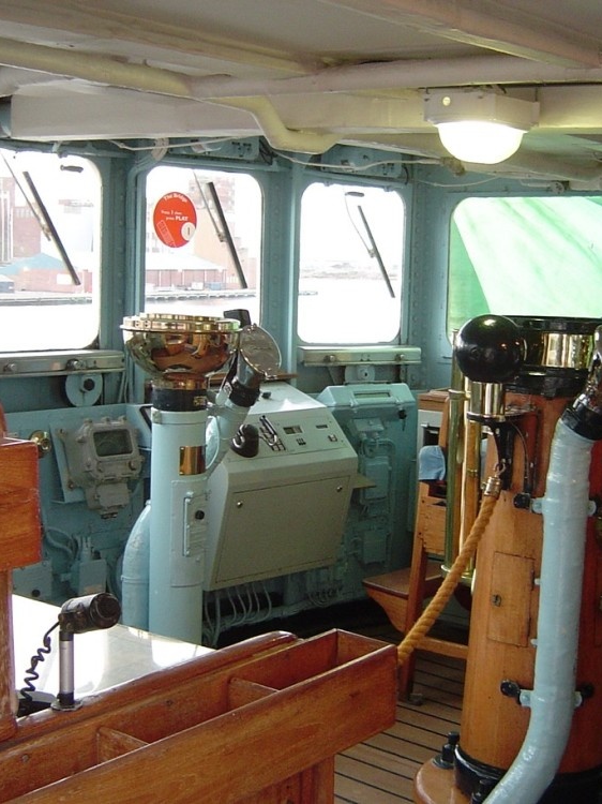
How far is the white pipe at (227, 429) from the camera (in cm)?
456.6
